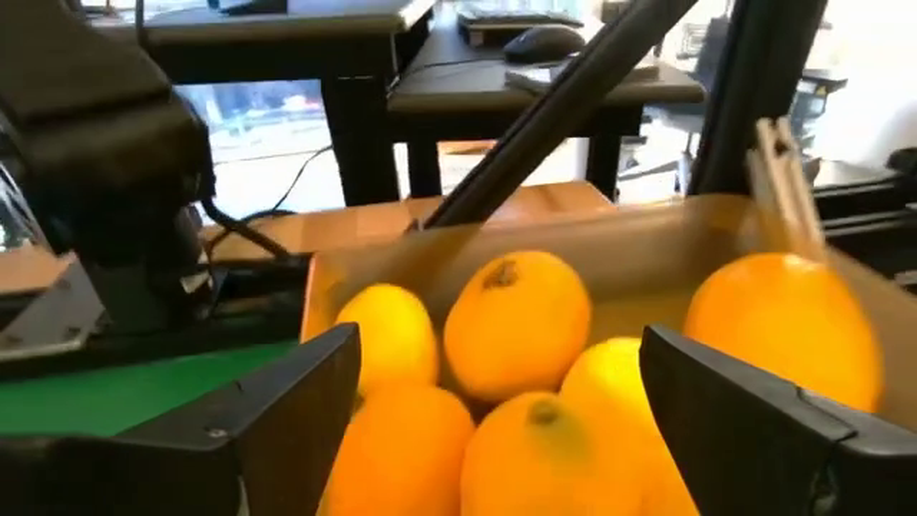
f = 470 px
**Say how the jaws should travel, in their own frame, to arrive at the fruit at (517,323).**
right by 13 millimeters / down by 36 millimeters / forward by 81 millimeters

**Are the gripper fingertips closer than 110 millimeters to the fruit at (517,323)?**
yes

